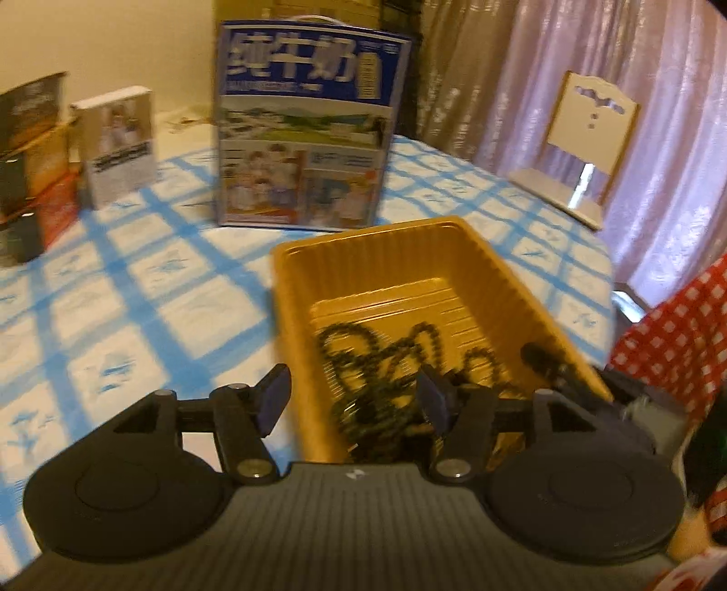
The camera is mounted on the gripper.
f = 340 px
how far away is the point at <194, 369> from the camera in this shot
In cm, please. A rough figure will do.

Roughly 27 centimeters

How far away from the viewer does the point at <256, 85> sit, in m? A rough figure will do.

Roughly 0.33 meters

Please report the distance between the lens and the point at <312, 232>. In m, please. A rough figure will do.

Roughly 0.47 meters

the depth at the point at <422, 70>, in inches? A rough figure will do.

Roughly 62 inches

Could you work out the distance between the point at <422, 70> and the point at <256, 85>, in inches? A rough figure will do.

Roughly 65 inches

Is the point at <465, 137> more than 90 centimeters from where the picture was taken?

Yes

